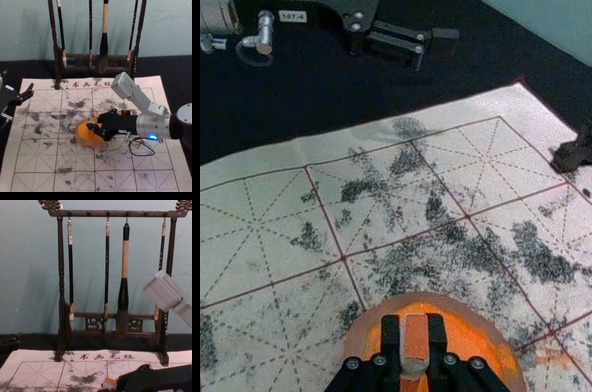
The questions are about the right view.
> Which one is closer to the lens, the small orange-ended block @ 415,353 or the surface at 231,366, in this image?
The small orange-ended block @ 415,353
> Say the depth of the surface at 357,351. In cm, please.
20.9cm
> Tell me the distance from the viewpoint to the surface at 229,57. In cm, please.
44.1cm
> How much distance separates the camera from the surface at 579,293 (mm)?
251mm
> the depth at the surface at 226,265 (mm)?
259mm
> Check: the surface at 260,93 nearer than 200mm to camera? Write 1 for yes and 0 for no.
0
